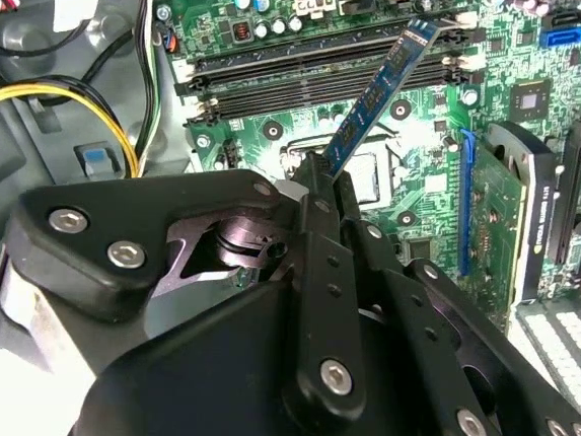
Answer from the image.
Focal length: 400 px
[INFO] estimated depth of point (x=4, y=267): 75 millimeters
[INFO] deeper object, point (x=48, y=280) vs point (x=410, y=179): point (x=410, y=179)
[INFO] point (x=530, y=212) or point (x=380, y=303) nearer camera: point (x=380, y=303)
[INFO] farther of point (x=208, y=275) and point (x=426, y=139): point (x=426, y=139)
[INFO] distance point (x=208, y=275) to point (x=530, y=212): 152 millimeters
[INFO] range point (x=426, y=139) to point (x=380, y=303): 166 millimeters
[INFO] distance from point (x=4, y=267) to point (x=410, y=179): 224 millimeters
